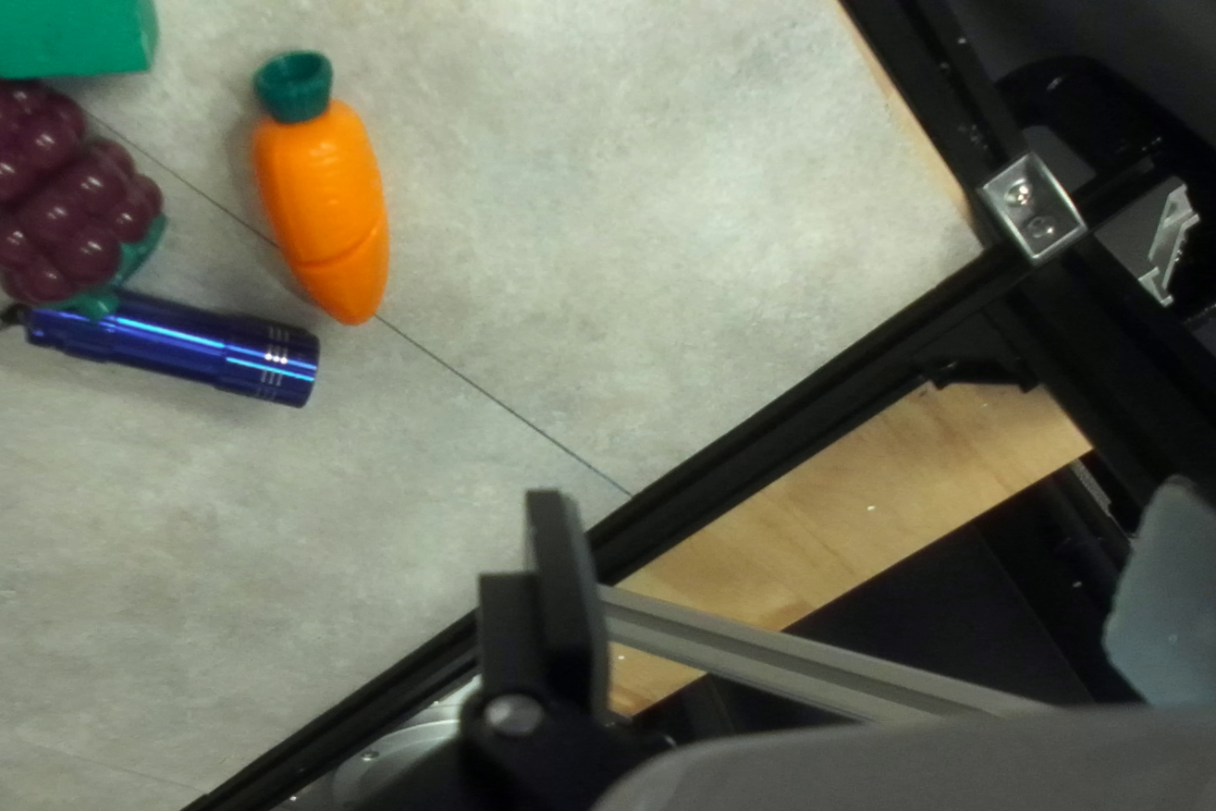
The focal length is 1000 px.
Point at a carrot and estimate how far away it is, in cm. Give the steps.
Pixel: (317, 175)
Opposite edges: (263, 203), (378, 173)
Span in the image = √((378 - 263)² + (203 - 173)²) = 119 px
Real span ≈ 3.2 cm
Depth = focal length · real span / span in the image = 1000 · 3.2 / 119 = 26.9 cm
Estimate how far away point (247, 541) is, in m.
0.411
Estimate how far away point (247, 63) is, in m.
0.271
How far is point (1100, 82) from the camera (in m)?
0.335
